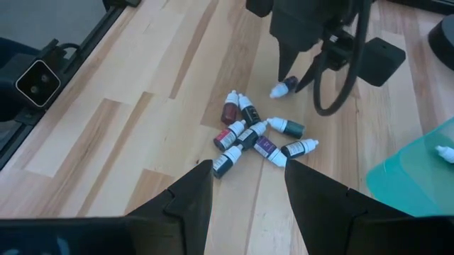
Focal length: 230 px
Question: Can you tell me the distance from the gripper's fingers to the pink-labelled bottle near 230,105? Tell me briefly.
Answer: It's 7.6 in.

